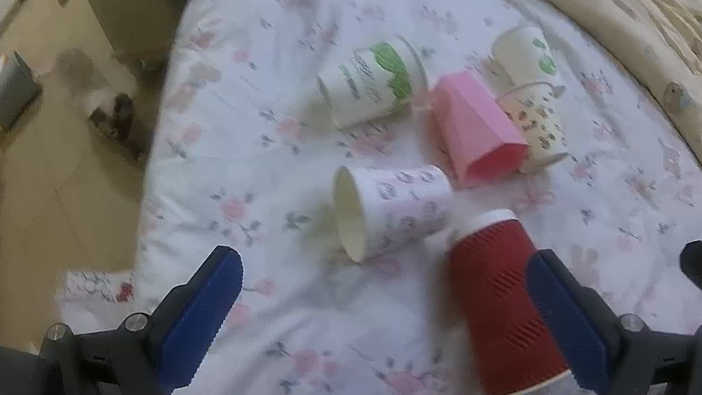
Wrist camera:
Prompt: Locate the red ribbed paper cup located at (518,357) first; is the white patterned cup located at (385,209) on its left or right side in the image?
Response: left

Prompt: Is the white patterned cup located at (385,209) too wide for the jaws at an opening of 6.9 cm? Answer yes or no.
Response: no

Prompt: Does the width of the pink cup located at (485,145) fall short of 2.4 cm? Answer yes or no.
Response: no

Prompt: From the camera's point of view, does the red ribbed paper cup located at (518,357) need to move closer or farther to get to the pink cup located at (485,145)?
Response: farther

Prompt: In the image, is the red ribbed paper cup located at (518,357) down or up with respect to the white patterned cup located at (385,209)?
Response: down

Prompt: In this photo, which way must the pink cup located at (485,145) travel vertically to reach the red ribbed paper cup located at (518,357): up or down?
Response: down

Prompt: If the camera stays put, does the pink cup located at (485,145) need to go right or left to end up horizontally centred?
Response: left

